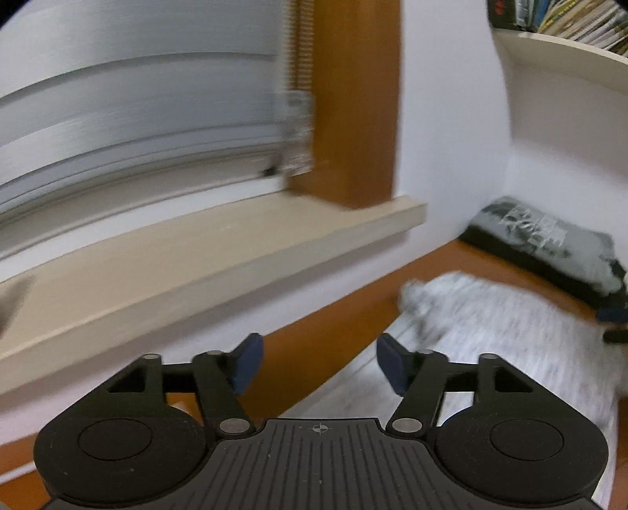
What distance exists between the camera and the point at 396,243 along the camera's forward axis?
393mm

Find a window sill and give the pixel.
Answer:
[220, 251]

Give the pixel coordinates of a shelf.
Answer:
[565,59]

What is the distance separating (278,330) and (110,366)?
0.173 meters

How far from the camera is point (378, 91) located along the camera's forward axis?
24.5cm

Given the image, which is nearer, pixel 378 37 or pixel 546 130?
pixel 378 37

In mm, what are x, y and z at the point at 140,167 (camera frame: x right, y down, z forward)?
(-161, -88, 215)

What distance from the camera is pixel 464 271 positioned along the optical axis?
1.416 feet

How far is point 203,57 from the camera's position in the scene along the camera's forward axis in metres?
0.204

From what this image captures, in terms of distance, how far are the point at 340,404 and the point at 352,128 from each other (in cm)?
24.0

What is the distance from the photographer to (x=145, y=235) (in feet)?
0.780

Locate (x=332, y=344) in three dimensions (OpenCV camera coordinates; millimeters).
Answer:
(10, 77, 287)

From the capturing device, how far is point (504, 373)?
80mm

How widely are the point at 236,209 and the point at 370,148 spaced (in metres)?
0.149

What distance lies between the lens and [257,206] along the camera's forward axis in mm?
300

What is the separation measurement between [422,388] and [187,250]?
0.645ft

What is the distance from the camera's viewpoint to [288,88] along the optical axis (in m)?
0.262

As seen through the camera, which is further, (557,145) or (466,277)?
(557,145)
